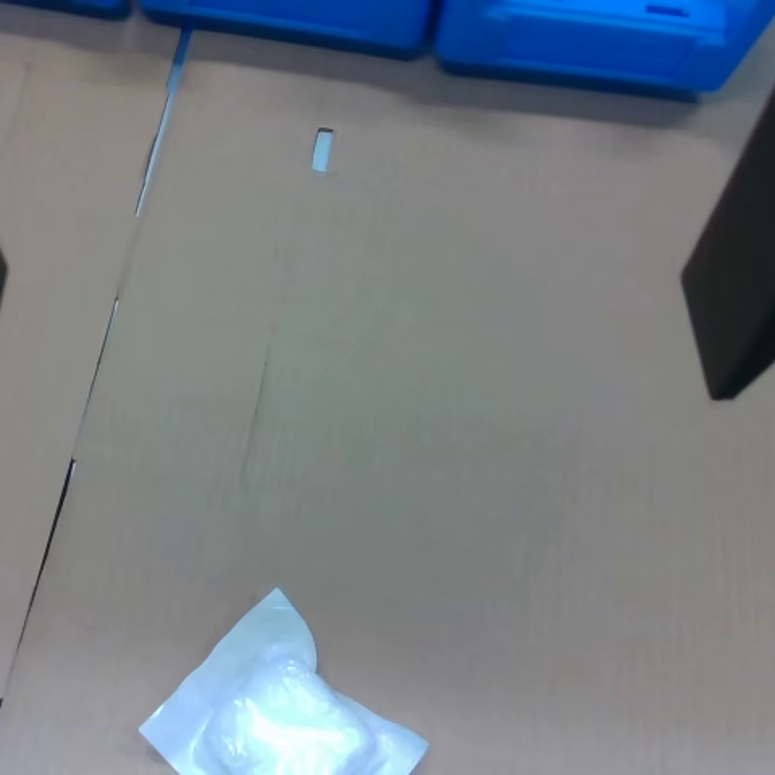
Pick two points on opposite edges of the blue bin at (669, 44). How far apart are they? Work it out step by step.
True size ≈ 15.1 cm
Edge pixels: (436, 46), (751, 46)
Apparent size = 751 − 436 = 315 px
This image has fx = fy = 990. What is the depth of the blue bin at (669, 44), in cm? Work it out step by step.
Distance = focal length × true size ÷ apparent size = 990 × 15.1 ÷ 315 = 47.5 cm
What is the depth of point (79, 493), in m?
0.418
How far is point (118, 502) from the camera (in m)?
0.417
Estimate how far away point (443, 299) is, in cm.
47.0
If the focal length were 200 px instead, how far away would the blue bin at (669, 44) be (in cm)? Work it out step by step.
Distance = focal length × true size ÷ apparent size = 200 × 15.1 ÷ 315 = 9.6 cm
